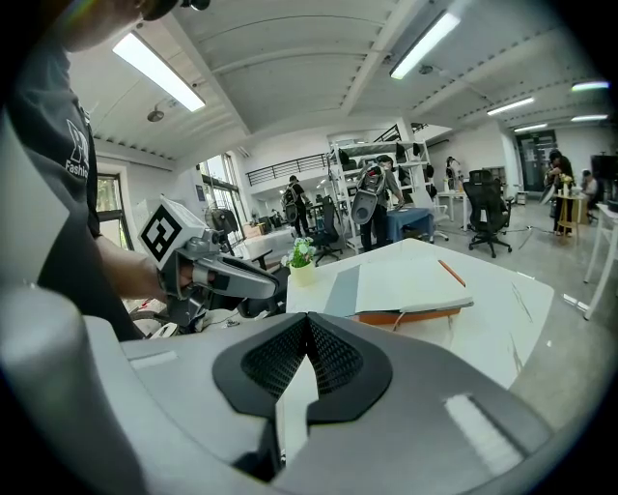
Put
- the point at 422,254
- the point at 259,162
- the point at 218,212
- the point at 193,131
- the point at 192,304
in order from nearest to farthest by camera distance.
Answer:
1. the point at 192,304
2. the point at 422,254
3. the point at 193,131
4. the point at 218,212
5. the point at 259,162

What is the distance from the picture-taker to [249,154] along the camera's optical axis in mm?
6294

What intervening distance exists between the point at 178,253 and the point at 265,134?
3112 millimetres

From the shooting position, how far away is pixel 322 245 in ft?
8.864

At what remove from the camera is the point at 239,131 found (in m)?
2.210

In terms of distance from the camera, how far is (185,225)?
0.428 ft

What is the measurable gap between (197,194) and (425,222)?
16.202 feet

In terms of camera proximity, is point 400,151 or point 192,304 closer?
point 192,304

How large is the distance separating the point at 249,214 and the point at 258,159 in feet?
9.100

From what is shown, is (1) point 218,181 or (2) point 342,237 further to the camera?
(1) point 218,181

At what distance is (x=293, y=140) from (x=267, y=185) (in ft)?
8.345

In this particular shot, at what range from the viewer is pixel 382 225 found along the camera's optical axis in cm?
194.7

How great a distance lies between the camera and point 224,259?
0.193 m

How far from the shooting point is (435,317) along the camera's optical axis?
0.251m

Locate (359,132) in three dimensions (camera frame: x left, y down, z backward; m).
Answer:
(-2.607, -5.872, -6.533)

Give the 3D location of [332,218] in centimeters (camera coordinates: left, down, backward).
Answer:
(-36.9, -41.8, -244.7)

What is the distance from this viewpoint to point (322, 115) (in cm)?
231.5
